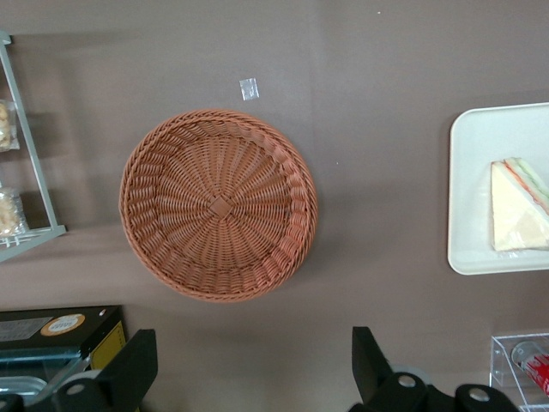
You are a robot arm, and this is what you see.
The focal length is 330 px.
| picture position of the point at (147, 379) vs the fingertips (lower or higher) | Lower. |
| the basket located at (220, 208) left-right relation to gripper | Left. |
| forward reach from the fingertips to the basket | 37.3 cm. |
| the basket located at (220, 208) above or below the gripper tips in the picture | Above. |
